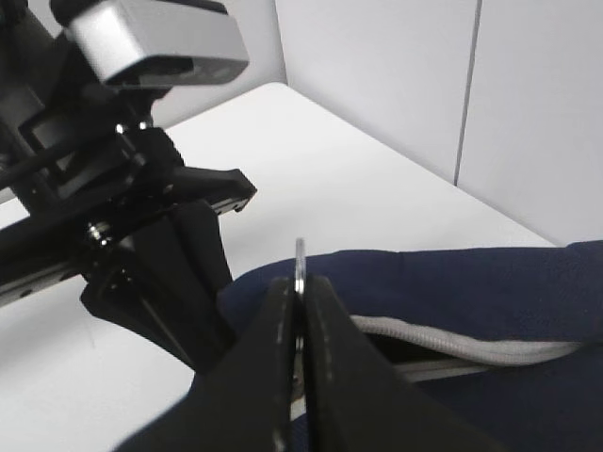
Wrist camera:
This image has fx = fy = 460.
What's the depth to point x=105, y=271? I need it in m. 0.205
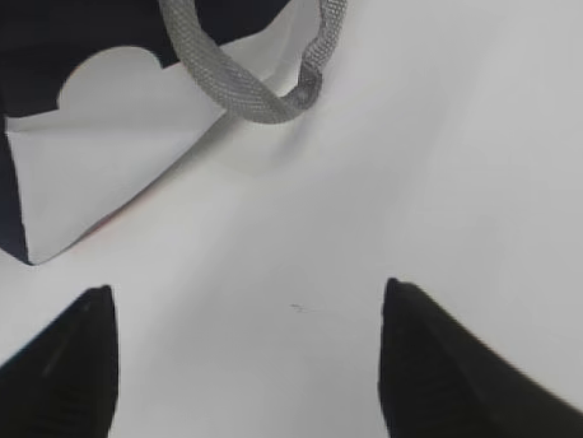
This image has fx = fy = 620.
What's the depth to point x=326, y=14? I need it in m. 0.257
